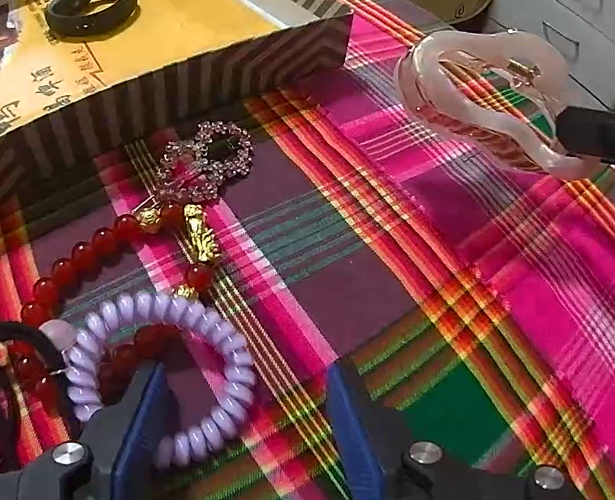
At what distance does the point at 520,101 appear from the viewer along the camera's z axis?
24.7cm

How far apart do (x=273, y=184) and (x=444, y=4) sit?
892 mm

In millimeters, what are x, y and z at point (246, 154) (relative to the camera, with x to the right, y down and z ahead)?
(-25, -39, 175)

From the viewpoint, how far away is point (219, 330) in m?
0.124

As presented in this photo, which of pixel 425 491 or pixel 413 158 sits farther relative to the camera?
pixel 413 158

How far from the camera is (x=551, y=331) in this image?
6.08 inches

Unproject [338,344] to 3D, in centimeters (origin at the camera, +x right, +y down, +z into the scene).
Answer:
(1.0, 3.1, 13.9)

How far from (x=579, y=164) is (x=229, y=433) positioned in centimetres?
16.4

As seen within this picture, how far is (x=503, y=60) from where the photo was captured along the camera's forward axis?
14.1 cm

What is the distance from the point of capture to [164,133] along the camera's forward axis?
0.181 m

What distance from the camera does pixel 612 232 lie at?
195 millimetres

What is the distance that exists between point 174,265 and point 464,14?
3.315 feet

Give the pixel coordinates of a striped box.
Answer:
[184,103]

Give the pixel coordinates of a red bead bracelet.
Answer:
[106,251]

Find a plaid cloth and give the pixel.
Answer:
(501, 300)

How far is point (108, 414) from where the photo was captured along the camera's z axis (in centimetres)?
8.3

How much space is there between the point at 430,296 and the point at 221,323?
0.076 metres

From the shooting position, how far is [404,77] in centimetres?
14.7

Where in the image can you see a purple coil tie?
[184, 377]

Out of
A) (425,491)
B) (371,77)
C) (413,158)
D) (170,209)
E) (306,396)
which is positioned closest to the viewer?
(425,491)

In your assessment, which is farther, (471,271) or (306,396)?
(471,271)
